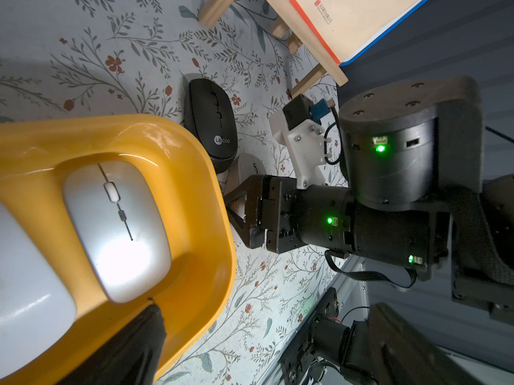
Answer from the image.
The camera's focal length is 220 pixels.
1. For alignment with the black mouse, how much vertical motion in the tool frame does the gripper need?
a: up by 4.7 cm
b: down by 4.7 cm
a
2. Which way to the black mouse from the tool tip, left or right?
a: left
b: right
a
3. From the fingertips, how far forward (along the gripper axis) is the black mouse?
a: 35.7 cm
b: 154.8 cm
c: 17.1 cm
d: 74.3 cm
c
